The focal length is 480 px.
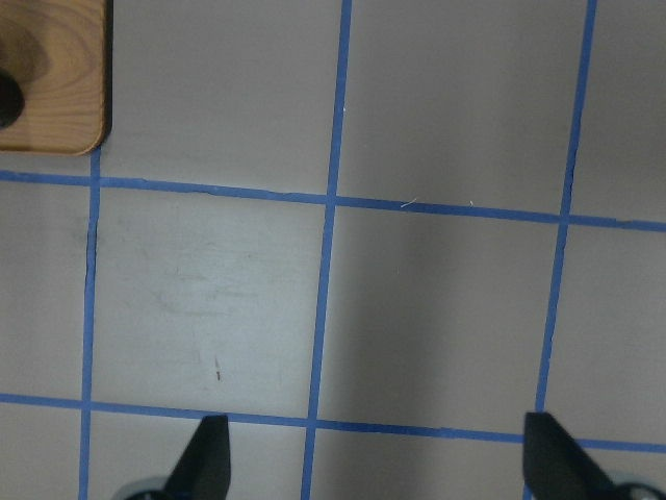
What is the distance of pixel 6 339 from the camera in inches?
19.87

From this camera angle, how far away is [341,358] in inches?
19.98

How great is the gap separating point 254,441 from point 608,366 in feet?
1.262

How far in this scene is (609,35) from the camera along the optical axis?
477 mm

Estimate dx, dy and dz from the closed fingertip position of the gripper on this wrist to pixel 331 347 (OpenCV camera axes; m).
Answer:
(-0.018, 0.045, 0.346)

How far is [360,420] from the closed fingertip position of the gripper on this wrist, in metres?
0.375

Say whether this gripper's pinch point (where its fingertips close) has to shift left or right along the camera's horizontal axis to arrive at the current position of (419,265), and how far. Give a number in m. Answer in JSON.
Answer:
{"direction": "right", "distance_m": 0.073}

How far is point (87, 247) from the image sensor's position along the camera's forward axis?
0.496 m

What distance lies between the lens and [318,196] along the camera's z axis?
1.612ft

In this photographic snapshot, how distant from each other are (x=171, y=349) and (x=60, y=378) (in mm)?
123

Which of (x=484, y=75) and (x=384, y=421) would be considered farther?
(x=384, y=421)

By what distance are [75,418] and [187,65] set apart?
1.274ft

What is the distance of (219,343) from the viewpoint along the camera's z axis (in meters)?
0.506

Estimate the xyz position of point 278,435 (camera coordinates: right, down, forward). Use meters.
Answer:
(-0.063, 0.200, 0.515)

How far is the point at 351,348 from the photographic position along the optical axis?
50.7cm

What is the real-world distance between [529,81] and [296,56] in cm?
23.4

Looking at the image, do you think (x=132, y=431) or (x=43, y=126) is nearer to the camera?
(x=43, y=126)

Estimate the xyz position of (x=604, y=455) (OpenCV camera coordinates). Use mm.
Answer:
(288, 224, 518)

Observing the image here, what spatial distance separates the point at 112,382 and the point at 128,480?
11.0cm

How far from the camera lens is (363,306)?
0.502 meters

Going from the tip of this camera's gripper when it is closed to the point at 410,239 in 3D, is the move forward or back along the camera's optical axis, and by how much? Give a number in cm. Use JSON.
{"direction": "forward", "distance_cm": 33.5}

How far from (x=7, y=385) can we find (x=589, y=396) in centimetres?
62.0

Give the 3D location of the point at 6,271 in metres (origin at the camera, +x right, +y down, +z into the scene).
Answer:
(-0.344, 0.023, 0.498)

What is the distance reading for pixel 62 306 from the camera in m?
0.502
